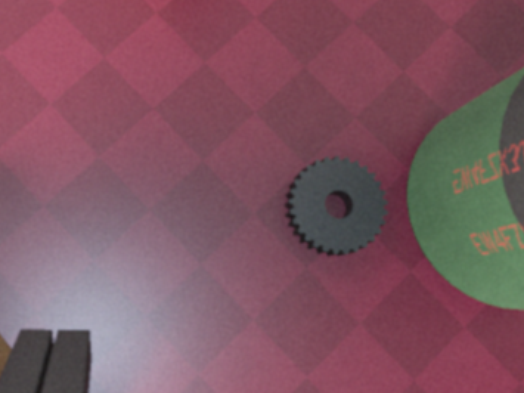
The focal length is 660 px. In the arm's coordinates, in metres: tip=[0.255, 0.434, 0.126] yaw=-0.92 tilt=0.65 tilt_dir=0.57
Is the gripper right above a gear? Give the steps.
Gear: pixel (354, 200)
Where the gripper would land if lowered vertically: (71, 338)
Offset right in the picture ≈ 0.085 m
Offset up in the picture ≈ 0.042 m
Picture right, in the arm's axes = (cos(yaw), sin(yaw)) = (cos(-0.92), sin(-0.92)) = (0.606, -0.796)
Picture up, in the arm's axes = (-sin(yaw), cos(yaw)) = (0.796, 0.606)
Move = offset right × picture right + offset up × picture up = 0.085 × (0.606, -0.796) + 0.042 × (0.796, 0.606) = (0.085, -0.042) m
New position = tip + move = (0.255, 0.434) + (0.085, -0.042) = (0.340, 0.392) m
Length of the move = √(0.085² + (-0.042)²) = 0.095 m
Lined up (within 0.02 m)? 0.095 ≥ 0.02, so no
